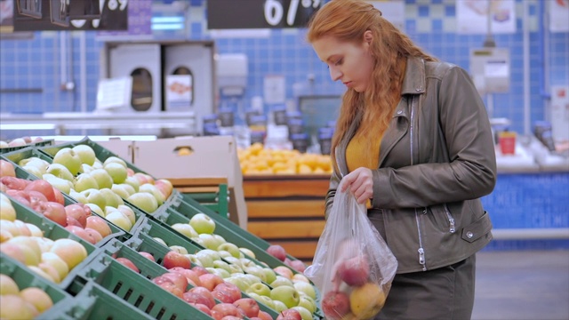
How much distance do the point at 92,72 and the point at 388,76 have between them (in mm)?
10440

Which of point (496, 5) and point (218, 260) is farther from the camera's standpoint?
point (496, 5)

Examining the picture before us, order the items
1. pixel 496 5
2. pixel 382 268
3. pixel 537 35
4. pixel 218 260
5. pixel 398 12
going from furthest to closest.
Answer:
pixel 537 35
pixel 496 5
pixel 398 12
pixel 218 260
pixel 382 268

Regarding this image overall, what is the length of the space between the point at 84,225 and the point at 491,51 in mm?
7581

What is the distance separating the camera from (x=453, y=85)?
2211 millimetres

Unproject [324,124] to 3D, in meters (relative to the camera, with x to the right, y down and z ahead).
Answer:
(0.49, -0.44, 10.70)

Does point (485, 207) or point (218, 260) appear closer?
point (218, 260)

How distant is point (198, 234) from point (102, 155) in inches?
24.3

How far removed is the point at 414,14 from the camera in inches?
489

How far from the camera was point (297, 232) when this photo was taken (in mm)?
5797

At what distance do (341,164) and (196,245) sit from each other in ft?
2.48

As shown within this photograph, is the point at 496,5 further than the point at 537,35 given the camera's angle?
No

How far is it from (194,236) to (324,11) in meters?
1.14

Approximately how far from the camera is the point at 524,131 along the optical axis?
12.1 m

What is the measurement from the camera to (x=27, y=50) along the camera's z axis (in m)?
12.3

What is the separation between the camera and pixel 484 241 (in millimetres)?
2271

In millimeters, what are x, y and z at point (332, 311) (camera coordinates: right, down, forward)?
(126, 402, 2270)

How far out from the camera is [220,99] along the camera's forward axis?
484 inches

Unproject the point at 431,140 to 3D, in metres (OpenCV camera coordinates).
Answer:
(0.39, -0.05, 2.25)

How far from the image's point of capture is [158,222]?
2926 mm

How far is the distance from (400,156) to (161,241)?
898 millimetres

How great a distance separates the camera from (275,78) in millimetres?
12266

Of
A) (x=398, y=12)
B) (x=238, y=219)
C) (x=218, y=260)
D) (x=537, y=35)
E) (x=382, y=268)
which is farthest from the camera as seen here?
(x=537, y=35)
